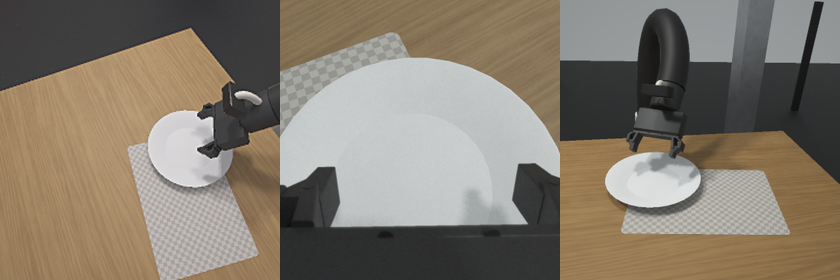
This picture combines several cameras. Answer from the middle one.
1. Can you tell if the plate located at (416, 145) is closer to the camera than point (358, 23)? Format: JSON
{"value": true}
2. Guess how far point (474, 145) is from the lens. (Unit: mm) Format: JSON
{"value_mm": 208}
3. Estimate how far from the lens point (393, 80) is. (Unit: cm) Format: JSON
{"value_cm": 22.2}
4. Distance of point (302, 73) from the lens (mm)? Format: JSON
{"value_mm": 246}
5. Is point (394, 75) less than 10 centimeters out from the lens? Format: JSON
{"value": false}
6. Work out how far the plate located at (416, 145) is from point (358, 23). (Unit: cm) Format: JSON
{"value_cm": 16.1}
